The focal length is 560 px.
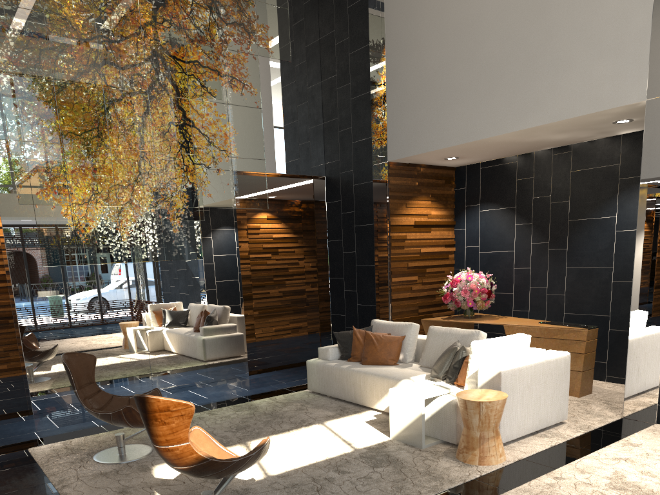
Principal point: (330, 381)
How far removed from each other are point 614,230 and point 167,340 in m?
5.56

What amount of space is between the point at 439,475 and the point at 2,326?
7570 mm

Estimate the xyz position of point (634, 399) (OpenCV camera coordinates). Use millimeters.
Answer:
(2848, 171, 5198)

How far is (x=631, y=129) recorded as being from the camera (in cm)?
587

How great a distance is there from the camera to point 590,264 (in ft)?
21.7

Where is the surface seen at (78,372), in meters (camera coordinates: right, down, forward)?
(-2.16, -0.08, 4.78)

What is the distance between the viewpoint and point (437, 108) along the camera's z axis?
21.2ft

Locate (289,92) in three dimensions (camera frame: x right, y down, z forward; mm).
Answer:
(-561, -4016, 7736)

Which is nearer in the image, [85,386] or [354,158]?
[85,386]

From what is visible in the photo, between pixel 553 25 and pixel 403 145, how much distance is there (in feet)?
7.01

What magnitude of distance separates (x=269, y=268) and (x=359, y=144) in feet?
13.6

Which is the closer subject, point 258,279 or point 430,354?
point 430,354

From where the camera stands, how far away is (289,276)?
11593 mm

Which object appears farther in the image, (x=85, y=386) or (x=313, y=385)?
(x=313, y=385)

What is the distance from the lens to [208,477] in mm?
3375

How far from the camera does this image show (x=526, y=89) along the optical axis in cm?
555

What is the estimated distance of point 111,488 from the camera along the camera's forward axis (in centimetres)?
413

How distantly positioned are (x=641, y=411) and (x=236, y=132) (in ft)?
17.1

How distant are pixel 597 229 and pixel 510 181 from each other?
4.56ft

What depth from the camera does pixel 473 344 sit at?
15.5 ft

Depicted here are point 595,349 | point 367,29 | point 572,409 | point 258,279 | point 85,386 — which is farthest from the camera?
point 258,279

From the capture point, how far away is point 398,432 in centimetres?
489

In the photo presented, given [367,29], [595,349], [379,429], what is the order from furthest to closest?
[367,29] → [595,349] → [379,429]
